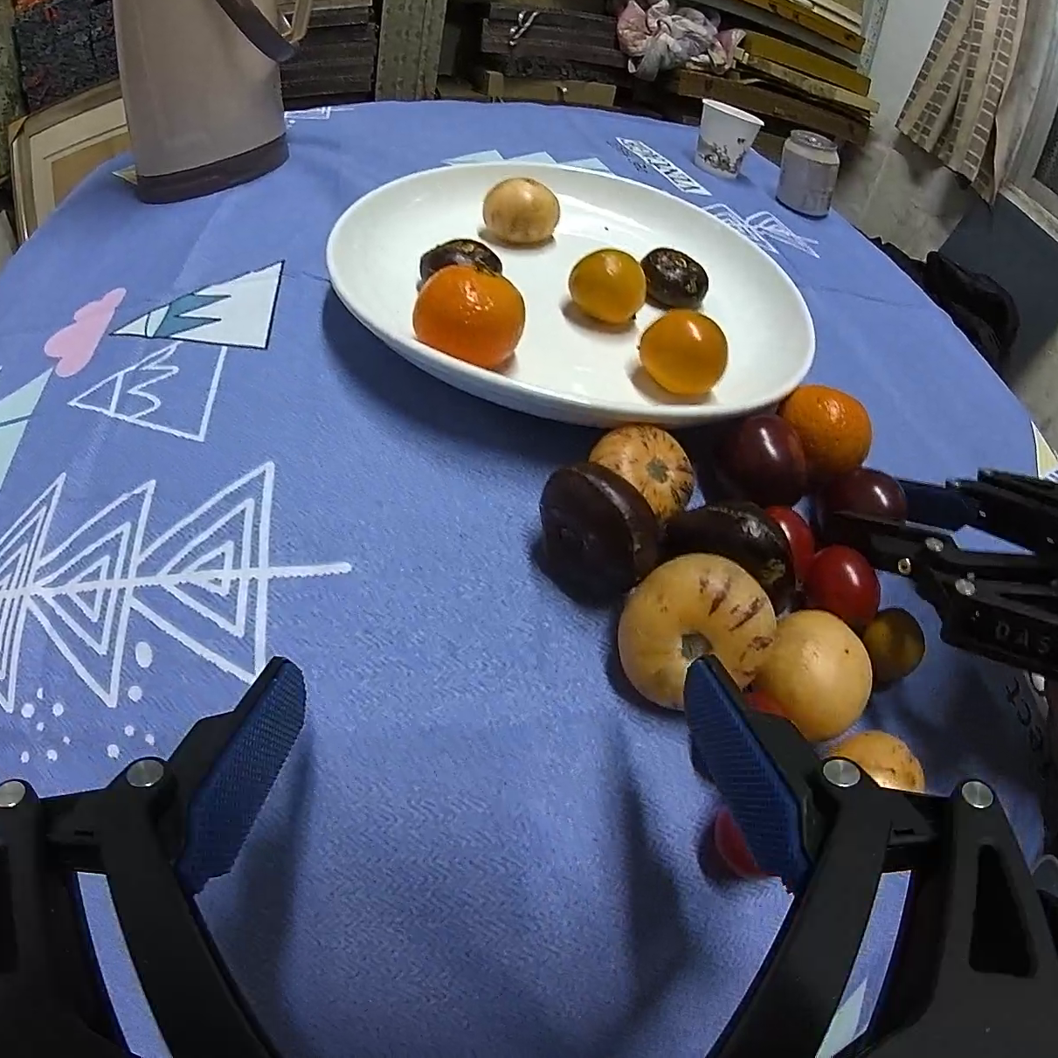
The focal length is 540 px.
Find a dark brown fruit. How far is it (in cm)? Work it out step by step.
Pixel: (598, 523)
Edges: (593, 464), (606, 599)
Span in pixels = sqrt((606 - 593)**2 + (599 - 464)**2) = 136 px
Real span ~ 4.2 cm
Depth = focal length * real span / span in pixels = 540 * 4.2 / 136 = 16.7 cm
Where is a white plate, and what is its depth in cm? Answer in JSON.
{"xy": [573, 373], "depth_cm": 23.0}
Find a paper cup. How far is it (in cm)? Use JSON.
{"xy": [729, 128], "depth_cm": 42.9}
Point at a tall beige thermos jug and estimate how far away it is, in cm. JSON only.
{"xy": [180, 117], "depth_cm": 29.9}
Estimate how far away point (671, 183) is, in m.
0.43
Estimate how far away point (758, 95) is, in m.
1.01
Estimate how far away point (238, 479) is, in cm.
19.1
